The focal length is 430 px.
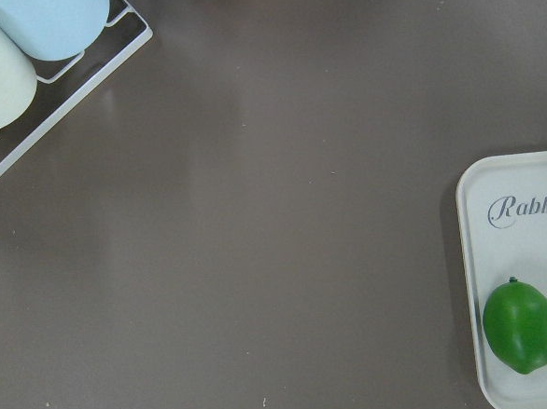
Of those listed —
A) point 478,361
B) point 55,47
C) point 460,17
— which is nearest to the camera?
point 55,47

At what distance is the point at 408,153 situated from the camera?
1.265ft

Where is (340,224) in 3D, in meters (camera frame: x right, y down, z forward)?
(0.059, 0.018, 0.384)

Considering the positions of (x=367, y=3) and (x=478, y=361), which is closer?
(x=478, y=361)

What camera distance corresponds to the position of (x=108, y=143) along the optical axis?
391 mm

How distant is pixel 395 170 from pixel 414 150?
25mm

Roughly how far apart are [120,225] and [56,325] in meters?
0.104

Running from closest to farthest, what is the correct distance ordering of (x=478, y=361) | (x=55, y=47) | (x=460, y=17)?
(x=55, y=47) → (x=478, y=361) → (x=460, y=17)

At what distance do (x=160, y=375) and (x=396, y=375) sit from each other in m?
0.205

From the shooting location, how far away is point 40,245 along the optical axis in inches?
15.27

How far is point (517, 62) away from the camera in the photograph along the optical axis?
38.8 cm

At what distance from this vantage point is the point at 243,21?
394 mm

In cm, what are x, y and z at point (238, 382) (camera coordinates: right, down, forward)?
(-3.0, 15.5, 37.9)

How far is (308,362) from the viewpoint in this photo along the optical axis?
0.378 metres

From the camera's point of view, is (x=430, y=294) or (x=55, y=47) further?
(x=430, y=294)

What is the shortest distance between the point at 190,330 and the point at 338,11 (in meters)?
0.315

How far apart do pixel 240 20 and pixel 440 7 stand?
0.182 m

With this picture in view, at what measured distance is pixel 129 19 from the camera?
15.40 inches

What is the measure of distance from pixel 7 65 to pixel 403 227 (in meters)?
0.326

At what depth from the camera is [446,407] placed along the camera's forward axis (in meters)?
0.374

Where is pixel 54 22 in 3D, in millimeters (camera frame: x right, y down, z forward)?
(-144, -120, 285)

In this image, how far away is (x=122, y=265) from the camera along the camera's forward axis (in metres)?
0.386

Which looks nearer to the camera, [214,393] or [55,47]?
[55,47]
